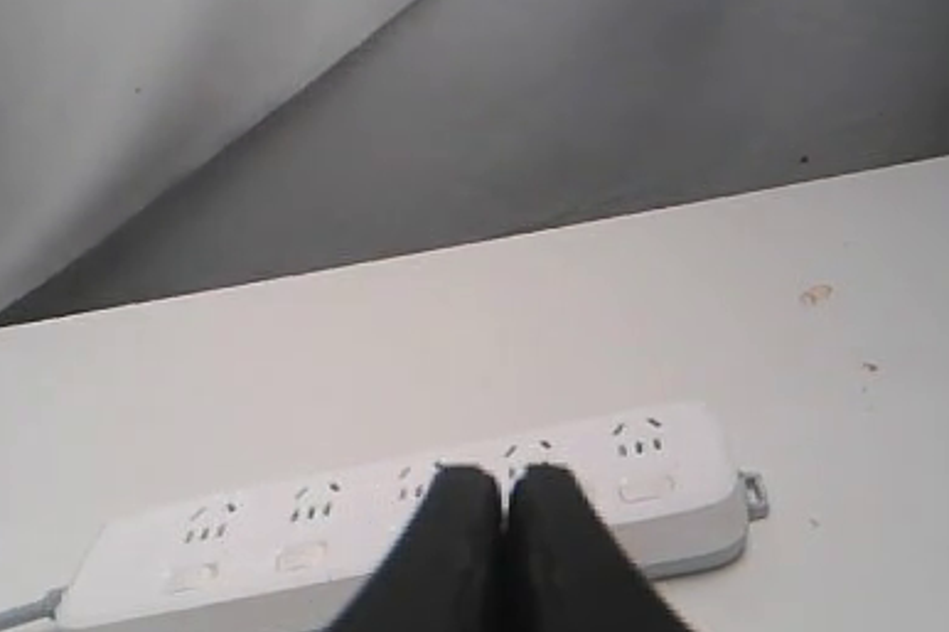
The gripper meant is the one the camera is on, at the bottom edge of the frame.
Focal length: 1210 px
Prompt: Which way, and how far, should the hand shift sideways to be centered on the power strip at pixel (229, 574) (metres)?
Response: left: 0.089 m

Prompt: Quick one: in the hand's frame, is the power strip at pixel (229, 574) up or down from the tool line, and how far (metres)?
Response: down: 0.173 m

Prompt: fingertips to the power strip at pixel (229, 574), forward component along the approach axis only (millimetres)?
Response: 264 mm

